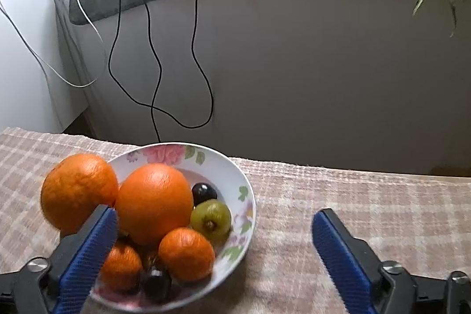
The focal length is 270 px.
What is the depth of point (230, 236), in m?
0.20
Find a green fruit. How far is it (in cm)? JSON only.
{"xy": [212, 215], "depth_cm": 19.6}
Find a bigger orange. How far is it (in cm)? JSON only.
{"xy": [82, 183], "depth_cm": 18.5}
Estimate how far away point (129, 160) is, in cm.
28.2
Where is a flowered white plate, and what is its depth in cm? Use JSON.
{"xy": [200, 163], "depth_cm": 27.2}
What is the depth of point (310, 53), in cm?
47.5
